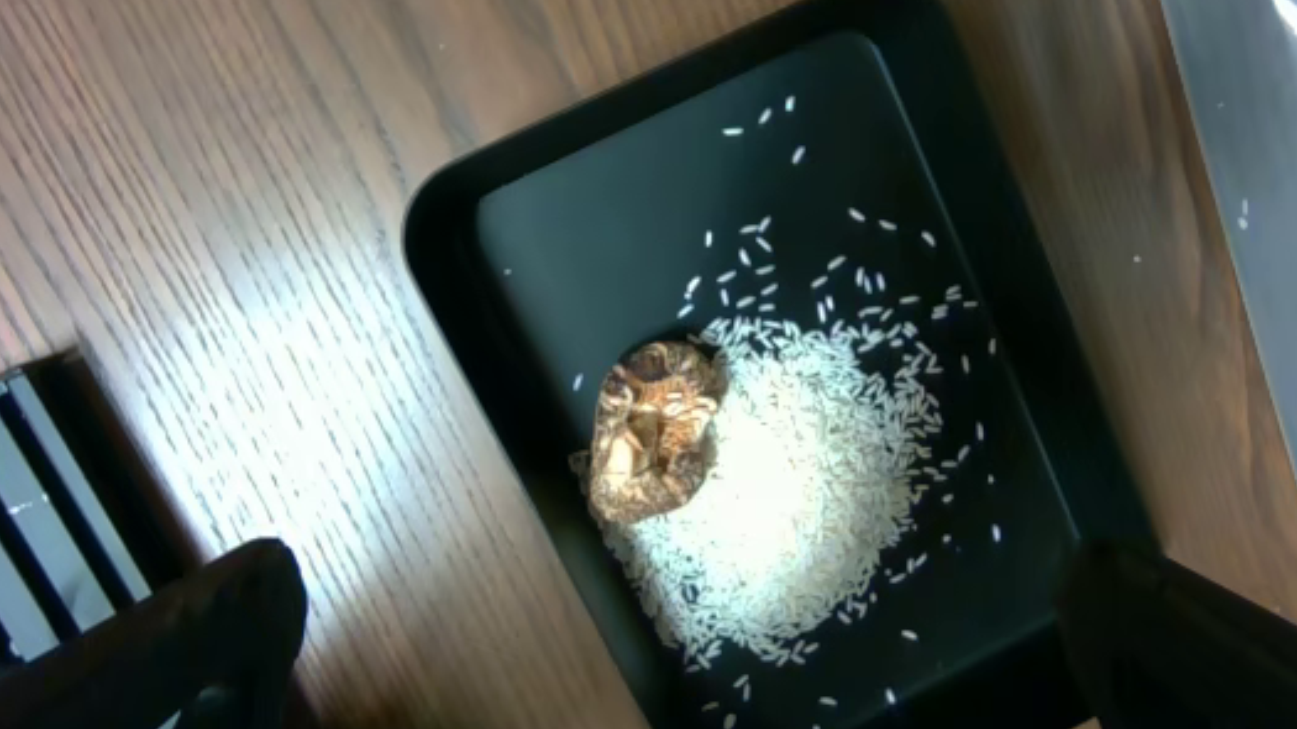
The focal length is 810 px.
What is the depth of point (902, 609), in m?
0.32
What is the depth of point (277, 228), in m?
0.28
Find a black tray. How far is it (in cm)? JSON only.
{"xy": [559, 221], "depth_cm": 28.4}
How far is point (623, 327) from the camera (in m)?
0.29
